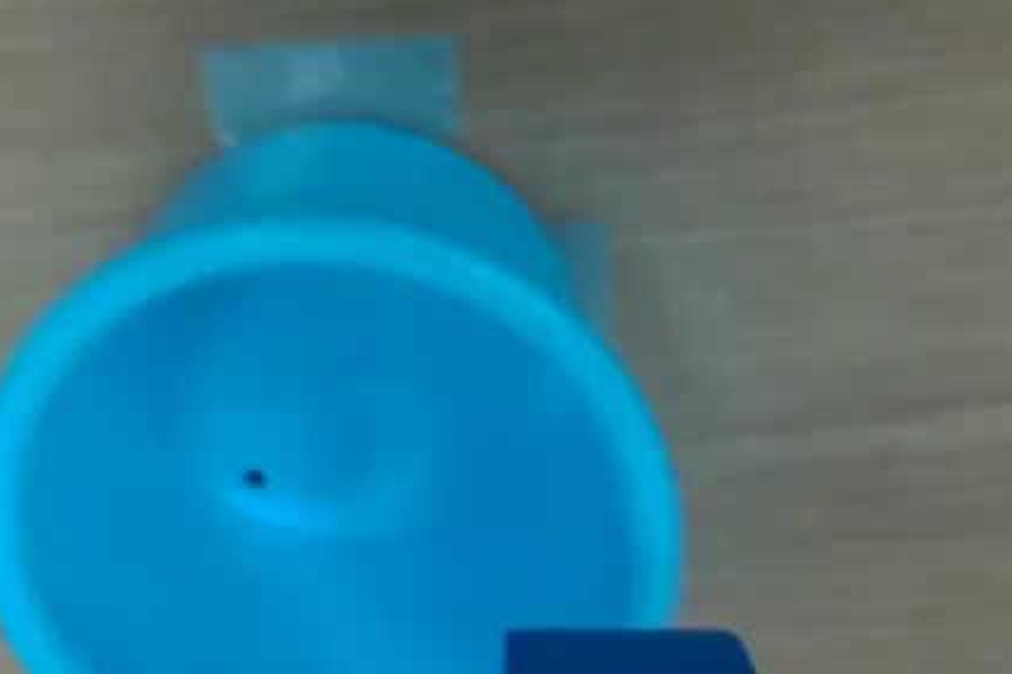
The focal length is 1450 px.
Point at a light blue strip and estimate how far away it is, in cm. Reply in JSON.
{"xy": [397, 84], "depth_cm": 25.3}
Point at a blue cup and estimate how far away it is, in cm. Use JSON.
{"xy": [319, 442], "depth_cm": 27.7}
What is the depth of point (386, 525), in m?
0.280
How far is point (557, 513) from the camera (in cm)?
24.0
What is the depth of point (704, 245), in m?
0.261
